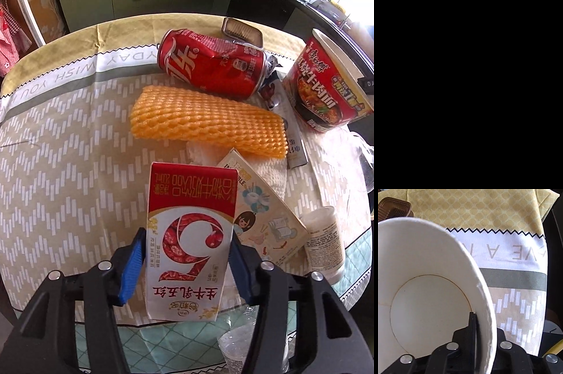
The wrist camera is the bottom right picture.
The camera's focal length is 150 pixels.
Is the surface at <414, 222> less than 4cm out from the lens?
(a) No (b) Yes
a
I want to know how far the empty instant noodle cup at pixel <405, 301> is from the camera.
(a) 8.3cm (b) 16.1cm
b
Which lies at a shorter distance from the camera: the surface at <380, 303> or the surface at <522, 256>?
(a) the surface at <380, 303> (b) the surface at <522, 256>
a
